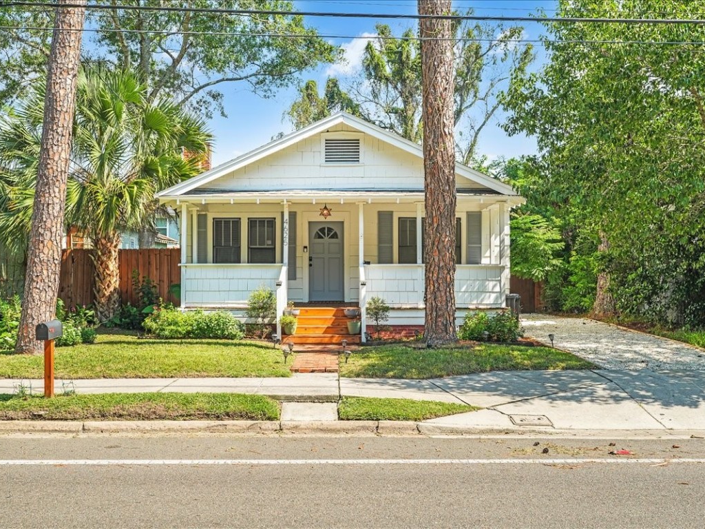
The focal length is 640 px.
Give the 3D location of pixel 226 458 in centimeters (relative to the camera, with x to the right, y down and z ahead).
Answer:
(-124, 190, 628)

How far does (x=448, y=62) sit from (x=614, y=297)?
36.5 feet

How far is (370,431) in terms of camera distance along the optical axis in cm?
750

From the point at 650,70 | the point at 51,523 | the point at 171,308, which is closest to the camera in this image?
the point at 51,523

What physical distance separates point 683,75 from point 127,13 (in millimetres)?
21446

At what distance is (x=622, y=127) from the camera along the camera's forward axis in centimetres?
1229

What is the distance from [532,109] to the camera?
15114 millimetres

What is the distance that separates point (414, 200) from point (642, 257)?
749 cm

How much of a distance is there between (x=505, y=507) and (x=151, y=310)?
12.7m

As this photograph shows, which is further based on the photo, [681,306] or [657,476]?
[681,306]

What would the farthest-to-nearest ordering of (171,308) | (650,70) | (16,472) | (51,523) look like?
(171,308), (650,70), (16,472), (51,523)

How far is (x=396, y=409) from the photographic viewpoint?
26.2 feet

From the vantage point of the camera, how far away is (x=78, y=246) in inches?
908

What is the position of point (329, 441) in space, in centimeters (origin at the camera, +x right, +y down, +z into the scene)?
(-26, 195, 708)

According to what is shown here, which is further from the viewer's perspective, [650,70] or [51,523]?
[650,70]

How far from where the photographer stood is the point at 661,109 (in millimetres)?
12252

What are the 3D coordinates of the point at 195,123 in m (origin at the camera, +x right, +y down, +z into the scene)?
(-4.31, -3.86, 17.52)

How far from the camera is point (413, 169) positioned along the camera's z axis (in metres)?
16.8

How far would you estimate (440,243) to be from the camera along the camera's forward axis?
12485mm

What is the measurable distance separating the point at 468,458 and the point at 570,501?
55.1 inches

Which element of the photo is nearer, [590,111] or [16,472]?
[16,472]

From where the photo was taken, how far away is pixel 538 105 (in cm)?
1500

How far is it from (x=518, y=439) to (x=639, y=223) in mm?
8451
